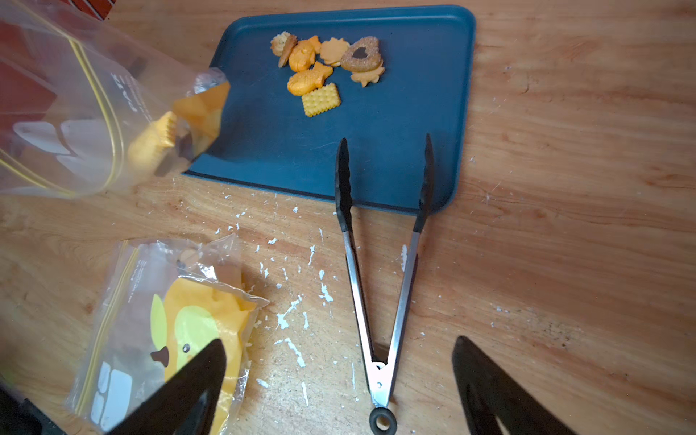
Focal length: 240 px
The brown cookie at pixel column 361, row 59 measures 4.8 cm across.
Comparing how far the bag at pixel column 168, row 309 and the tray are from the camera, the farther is the tray.
